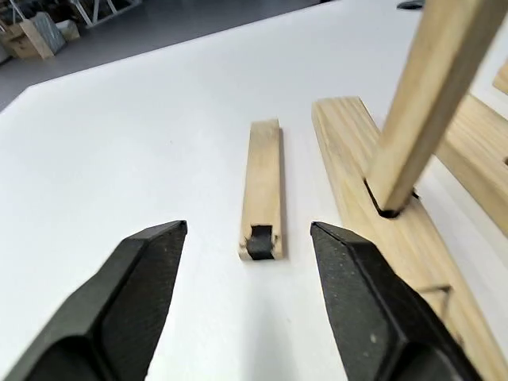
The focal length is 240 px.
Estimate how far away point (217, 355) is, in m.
0.113
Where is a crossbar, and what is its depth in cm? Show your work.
Position in the image: (263, 186)
Edge pixels: (244, 189), (282, 189)
Apparent span = 282 - 244 = 38 px
True span ≈ 2.6 cm
Depth = focal length · true span / apparent span = 240 · 2.6 / 38 = 16.4 cm
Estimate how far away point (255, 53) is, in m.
0.349
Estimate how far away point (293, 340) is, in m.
0.111
